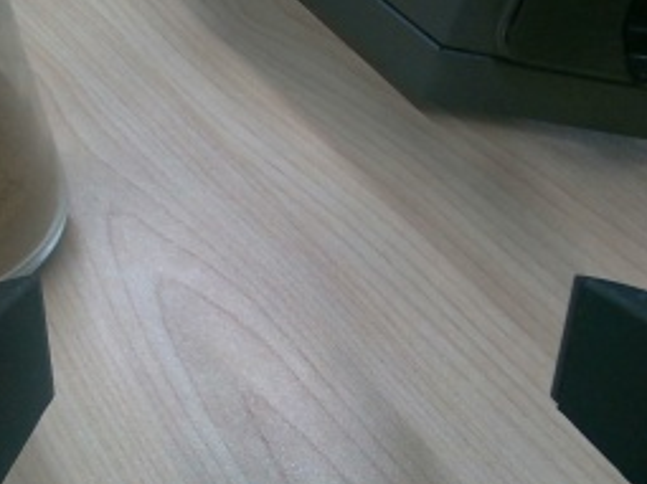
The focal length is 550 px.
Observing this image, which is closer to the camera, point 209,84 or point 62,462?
point 62,462

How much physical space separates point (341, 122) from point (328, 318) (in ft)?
0.19

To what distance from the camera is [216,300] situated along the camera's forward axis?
11.0 centimetres

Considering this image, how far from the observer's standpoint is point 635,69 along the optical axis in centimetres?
11.9

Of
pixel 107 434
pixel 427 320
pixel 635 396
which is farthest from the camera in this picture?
pixel 427 320

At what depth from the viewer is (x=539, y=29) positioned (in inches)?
4.75

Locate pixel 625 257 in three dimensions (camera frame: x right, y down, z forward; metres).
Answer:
(0.070, 0.004, 0.140)

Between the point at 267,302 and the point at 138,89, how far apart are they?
2.73 inches

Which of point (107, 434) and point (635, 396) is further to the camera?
point (107, 434)

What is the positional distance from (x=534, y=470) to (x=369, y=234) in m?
0.06

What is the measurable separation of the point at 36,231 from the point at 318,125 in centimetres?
7.6

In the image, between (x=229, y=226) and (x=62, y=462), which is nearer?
(x=62, y=462)

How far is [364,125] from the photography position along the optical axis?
0.15m

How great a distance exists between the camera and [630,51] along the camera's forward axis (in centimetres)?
12.3

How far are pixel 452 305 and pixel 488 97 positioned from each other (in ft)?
0.18

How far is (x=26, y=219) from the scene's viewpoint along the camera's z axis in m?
0.09

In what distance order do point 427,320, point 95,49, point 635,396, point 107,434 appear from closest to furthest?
point 635,396
point 107,434
point 427,320
point 95,49

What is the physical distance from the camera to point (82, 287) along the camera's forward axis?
0.10m

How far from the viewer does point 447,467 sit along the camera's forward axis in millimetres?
101

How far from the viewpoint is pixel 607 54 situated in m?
0.13

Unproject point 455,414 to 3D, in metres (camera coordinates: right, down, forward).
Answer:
(0.025, 0.033, 0.108)

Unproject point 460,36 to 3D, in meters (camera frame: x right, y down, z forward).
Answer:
(0.030, -0.046, 0.129)

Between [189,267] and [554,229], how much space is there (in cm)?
8.8
